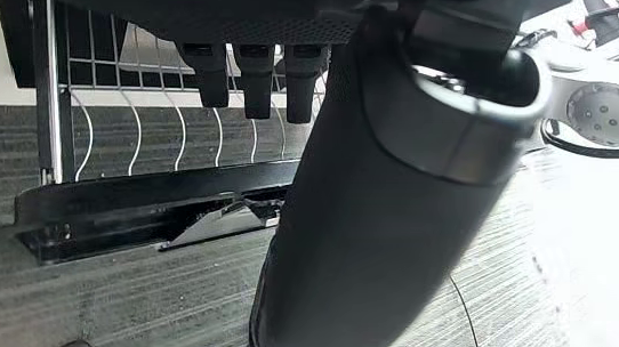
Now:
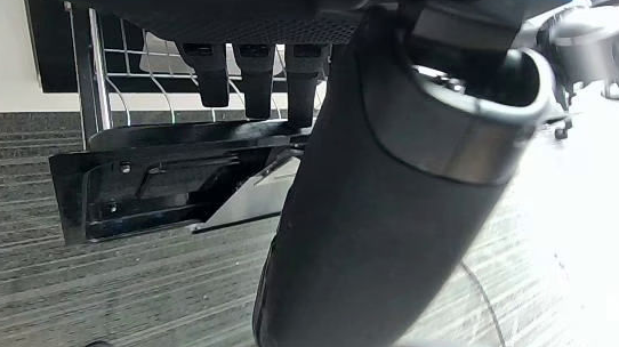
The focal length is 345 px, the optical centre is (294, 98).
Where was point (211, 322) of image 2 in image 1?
[187, 323]
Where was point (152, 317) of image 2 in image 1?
[127, 318]
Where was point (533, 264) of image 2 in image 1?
[512, 267]
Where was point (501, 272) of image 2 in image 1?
[480, 274]
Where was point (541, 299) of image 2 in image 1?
[518, 302]
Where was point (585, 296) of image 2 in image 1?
[560, 299]
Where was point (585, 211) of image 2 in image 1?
[566, 215]
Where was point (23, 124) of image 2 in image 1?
out of view
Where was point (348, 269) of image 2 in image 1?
on the gripper
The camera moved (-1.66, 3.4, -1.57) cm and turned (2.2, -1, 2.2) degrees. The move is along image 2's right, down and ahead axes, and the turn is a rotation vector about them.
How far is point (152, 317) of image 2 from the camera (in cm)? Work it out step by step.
Same point in image 1: (127, 318)
Lens distortion: small
Corrected for the turn = (127, 318) rotated by (-2.2, 1, -2.2) degrees = (139, 342)
Parallax in y = 342 - 317 = 25 px
Pixels from centre = 342 - 98 = 244 px
Depth = (focal length * move down - pixels from centre * move ahead) / parallax = (345 * 3.4 - 244 * (-1.57)) / 25 = (1173 - (-383.08)) / 25 = 1556.08 / 25 = 62.2 cm
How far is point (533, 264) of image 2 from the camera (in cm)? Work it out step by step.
Same point in image 1: (512, 267)
Lens distortion: small
Corrected for the turn = (512, 267) rotated by (-2.2, 1, -2.2) degrees = (532, 277)
Parallax in y = 277 - 264 = 13 px
Pixels from centre = 277 - 98 = 179 px
Depth = (focal length * move down - pixels from centre * move ahead) / parallax = (345 * 3.4 - 179 * (-1.57)) / 13 = (1173 - (-281.03)) / 13 = 1454.03 / 13 = 111.8 cm
